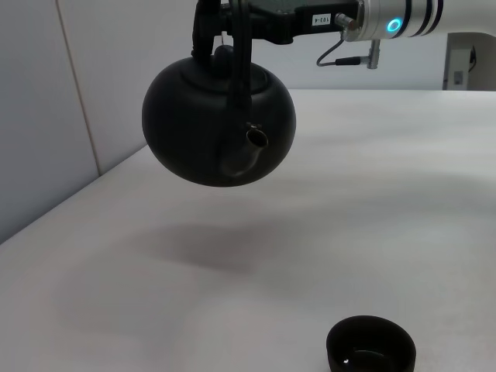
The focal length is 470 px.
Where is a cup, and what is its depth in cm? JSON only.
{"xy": [370, 348], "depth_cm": 30.7}
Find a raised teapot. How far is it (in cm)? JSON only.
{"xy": [218, 128], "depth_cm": 33.9}
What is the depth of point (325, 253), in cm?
42.5
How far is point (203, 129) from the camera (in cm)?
34.4
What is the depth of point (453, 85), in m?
1.789
